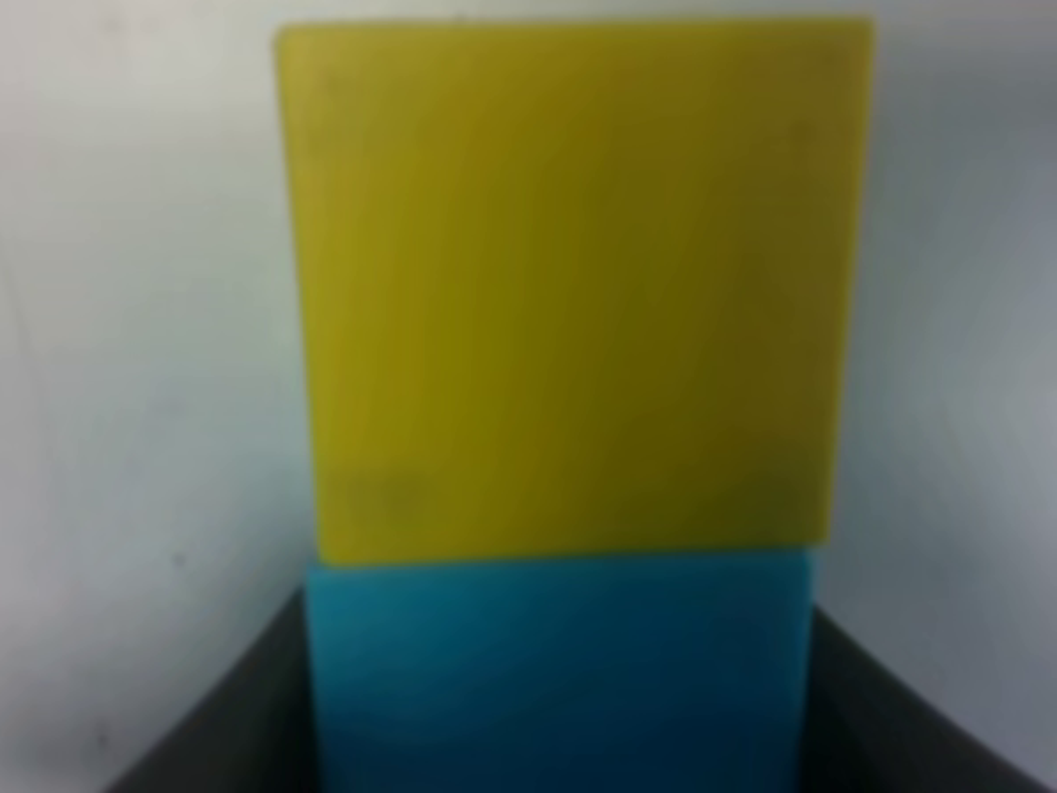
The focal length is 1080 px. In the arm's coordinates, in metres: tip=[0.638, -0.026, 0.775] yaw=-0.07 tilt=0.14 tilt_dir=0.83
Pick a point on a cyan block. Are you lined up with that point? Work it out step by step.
Cyan block: at (560, 673)
Spot straight below the gripper: (516, 637)
Gap right in the image ≈ 0.000 m
Gap up in the image ≈ 0.009 m (as if seen from straight overhead; perspective puts the point's pixel below the landing spot)
Image right, in the arm's axes = (cos(yaw), sin(yaw)) = (cos(-0.07), sin(-0.07)) = (0.998, -0.070)
Image up, in the arm's axes = (-sin(yaw), cos(yaw)) = (0.070, 0.998)
Move = gap right × image right + gap up × image up = 0.000 × (0.998, -0.070) + 0.009 × (0.070, 0.998) = (0.001, 0.009) m
Goal = tip + move = (0.638, -0.026) + (0.001, 0.009) = (0.639, -0.017) m
Distance to move = √(0.001² + 0.009²) = 0.009 m
Lined up (within 0.02 m)? 0.009 < 0.02, so yes
